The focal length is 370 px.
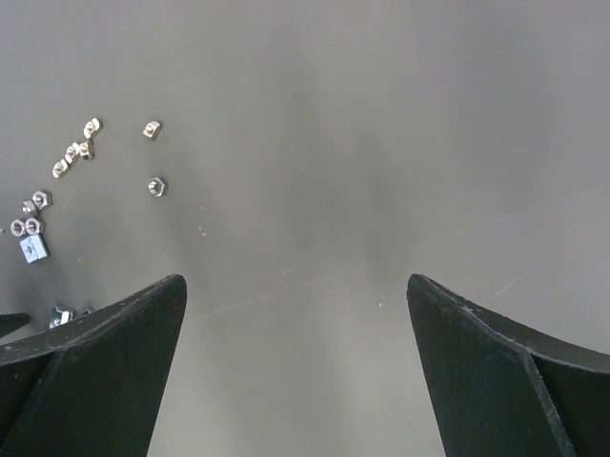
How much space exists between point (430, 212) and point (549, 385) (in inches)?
7.15

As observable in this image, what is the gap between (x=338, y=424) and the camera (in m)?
0.262

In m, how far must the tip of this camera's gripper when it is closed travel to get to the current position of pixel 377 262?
0.110

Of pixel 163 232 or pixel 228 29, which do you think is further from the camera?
pixel 163 232

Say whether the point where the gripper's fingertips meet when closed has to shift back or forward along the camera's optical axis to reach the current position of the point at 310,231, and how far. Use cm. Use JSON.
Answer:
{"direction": "forward", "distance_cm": 10.4}

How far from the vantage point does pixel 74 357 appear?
0.259ft

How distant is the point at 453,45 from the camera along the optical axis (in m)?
0.224

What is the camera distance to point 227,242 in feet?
0.873

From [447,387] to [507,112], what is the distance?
0.181 m

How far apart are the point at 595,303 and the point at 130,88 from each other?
34.0 centimetres

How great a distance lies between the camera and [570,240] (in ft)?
0.725

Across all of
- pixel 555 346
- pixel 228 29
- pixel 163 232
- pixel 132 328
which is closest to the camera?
pixel 555 346

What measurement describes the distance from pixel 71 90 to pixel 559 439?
341 mm

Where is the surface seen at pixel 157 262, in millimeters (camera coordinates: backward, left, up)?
(-279, 110, -23)

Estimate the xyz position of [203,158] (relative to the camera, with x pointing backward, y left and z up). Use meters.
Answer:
(-0.264, 0.072, 0.052)

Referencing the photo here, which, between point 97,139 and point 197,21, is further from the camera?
point 97,139

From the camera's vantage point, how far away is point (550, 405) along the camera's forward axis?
62 millimetres

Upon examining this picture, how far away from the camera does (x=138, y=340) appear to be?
108mm

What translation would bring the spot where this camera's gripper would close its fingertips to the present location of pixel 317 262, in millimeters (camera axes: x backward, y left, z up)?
(-105, -12, -1)

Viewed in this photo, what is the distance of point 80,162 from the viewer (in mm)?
285

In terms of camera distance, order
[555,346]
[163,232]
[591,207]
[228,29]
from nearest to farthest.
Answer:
[555,346], [591,207], [228,29], [163,232]

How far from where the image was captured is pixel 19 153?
296 millimetres

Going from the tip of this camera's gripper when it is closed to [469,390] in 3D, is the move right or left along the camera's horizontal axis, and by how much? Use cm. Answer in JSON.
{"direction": "right", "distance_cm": 4.5}

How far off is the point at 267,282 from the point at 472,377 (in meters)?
0.184

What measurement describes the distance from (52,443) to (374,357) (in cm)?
20.8

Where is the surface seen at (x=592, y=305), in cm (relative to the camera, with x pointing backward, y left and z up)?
(-22.2, -17.3, -4.4)
